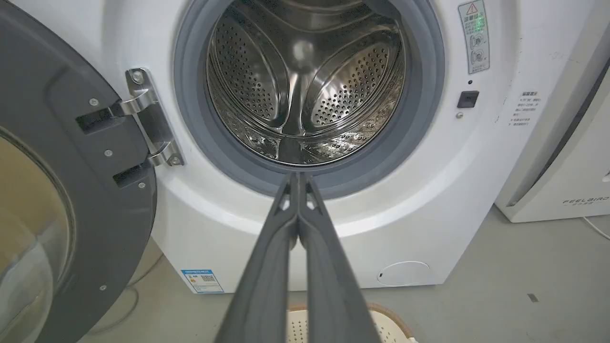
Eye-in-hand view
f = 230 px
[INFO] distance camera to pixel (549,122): 55 cm
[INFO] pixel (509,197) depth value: 69 cm
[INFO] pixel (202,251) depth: 46 cm
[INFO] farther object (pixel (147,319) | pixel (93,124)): Pixel (147,319)
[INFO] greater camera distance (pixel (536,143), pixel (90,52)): Pixel (536,143)
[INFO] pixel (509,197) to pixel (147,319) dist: 106 cm
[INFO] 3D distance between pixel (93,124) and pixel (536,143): 91 cm
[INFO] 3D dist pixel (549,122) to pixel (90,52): 89 cm
